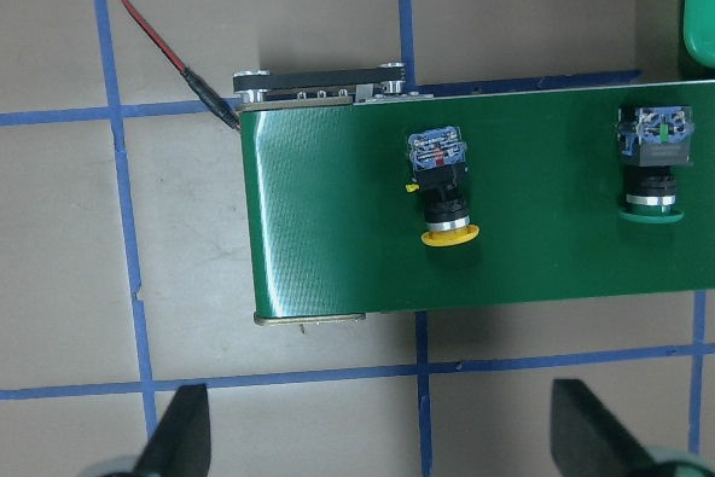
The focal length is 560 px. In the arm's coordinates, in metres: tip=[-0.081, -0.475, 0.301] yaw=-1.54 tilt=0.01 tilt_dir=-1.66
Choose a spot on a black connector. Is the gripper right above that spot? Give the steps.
Black connector: pixel (211, 99)
Going straight down, the gripper lands at: (348, 235)
Error right in the image ≈ -0.105 m
Error up in the image ≈ 0.100 m
Image right, in the arm's axes = (cos(yaw), sin(yaw)) = (cos(-1.54), sin(-1.54)) = (0.031, -1.000)
Image up, in the arm's axes = (-sin(yaw), cos(yaw)) = (1.000, 0.031)
Move = error right × image right + error up × image up = -0.105 × (0.031, -1.000) + 0.100 × (1.000, 0.031) = (0.097, 0.108) m
New position = tip + move = (-0.081, -0.475) + (0.097, 0.108) = (0.016, -0.367) m
Distance to move = √(0.097² + 0.108²) = 0.145 m
Lined up (within 0.02 m)? 0.145 ≥ 0.02, so no
